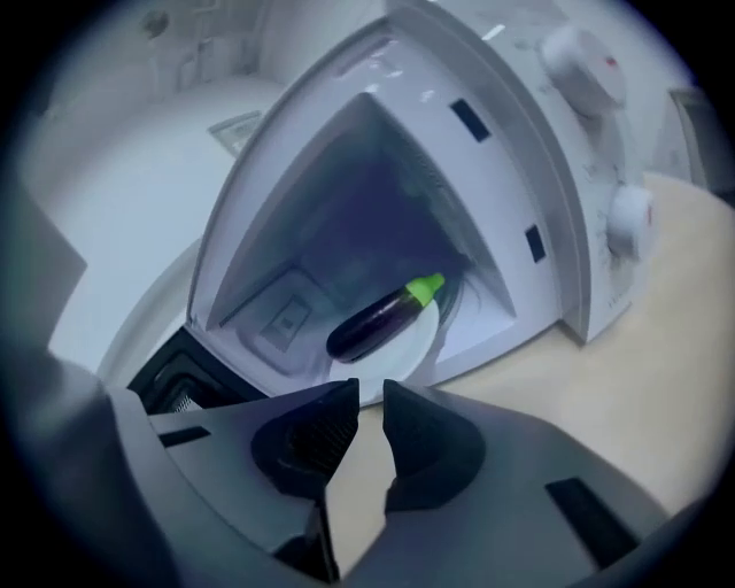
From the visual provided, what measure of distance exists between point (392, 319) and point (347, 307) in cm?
24.0

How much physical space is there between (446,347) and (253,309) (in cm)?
28.6

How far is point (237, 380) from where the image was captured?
0.180 meters

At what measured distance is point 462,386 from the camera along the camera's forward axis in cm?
15.6

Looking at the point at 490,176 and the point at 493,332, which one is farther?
the point at 493,332

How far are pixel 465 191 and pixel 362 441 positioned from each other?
268 millimetres

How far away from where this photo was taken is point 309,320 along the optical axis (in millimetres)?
356

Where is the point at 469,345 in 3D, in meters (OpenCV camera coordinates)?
(0.091, 0.046, 0.145)

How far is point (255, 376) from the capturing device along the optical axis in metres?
0.199

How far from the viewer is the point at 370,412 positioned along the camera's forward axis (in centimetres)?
20.6

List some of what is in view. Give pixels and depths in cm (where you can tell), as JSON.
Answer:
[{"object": "white turntable plate", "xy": [405, 354]}, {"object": "dark purple eggplant", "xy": [385, 317], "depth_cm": 20.1}]

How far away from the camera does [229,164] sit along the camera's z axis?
663 mm

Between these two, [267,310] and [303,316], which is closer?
[267,310]

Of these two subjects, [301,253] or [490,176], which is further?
[301,253]

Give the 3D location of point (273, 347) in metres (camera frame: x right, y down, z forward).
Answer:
(-0.160, 0.086, 0.257)

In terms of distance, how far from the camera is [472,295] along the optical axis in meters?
0.175

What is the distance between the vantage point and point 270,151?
7.0 centimetres

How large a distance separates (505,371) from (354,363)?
179mm
